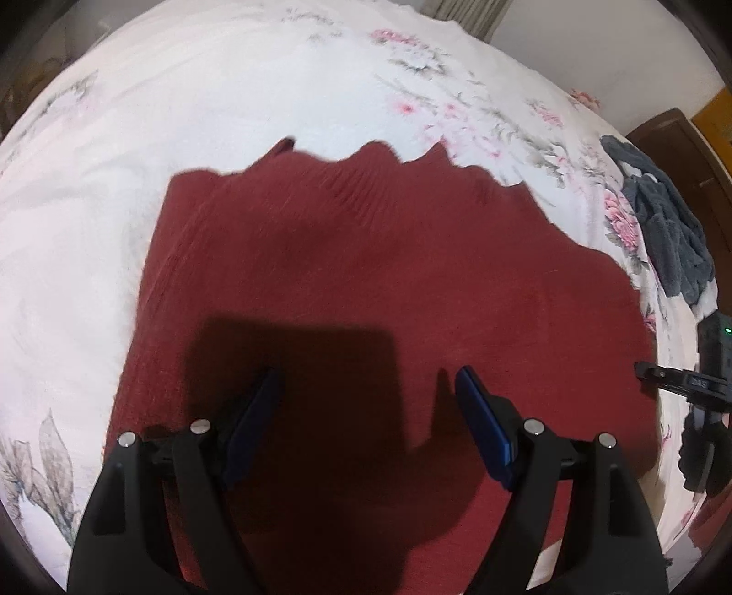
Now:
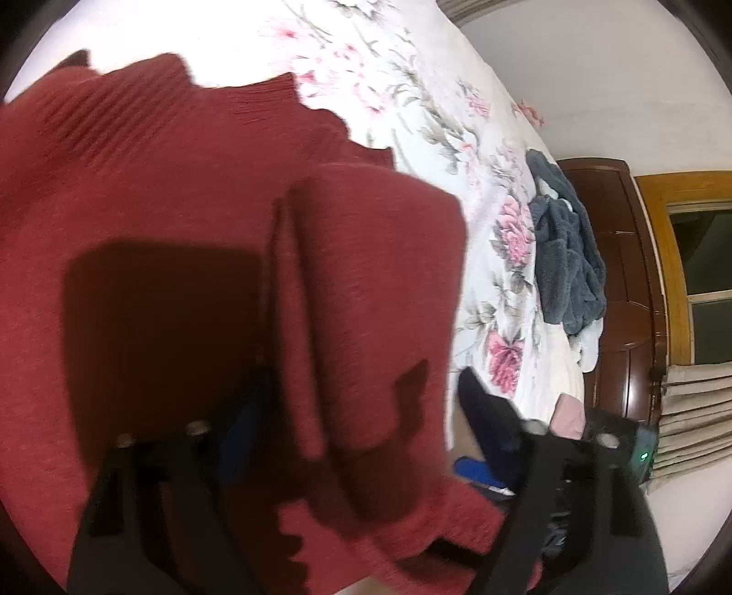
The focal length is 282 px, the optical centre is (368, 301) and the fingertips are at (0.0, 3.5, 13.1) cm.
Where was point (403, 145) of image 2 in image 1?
[524, 176]
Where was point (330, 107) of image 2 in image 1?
[472, 163]
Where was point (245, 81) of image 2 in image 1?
[413, 156]
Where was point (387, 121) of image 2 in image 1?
[506, 160]
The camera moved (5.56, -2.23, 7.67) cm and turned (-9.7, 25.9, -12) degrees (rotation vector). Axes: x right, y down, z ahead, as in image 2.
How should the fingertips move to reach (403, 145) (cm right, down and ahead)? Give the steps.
Same point in image 1: (524, 176)
Lens distortion: too large to triangulate
Estimated depth ≈ 25.4 cm
Right of the camera ≈ 3.6 cm
Down from the camera ≈ -15.9 cm
From the fingertips = (right, down, depth) - fingertips = (3.6, -15.9, 25.4) - (0.0, 3.5, 13.1) = (3.6, -19.4, 12.3) cm
Between the fingers? no
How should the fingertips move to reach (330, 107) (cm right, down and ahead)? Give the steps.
Same point in image 1: (472, 163)
Lens distortion: too large to triangulate
Estimated depth ≈ 19.2 cm
Right of the camera ≈ -3.2 cm
Down from the camera ≈ -16.1 cm
From the fingertips = (right, down, depth) - fingertips = (-3.2, -16.1, 19.2) - (0.0, 3.5, 13.1) = (-3.2, -19.6, 6.1) cm
Between the fingers? no
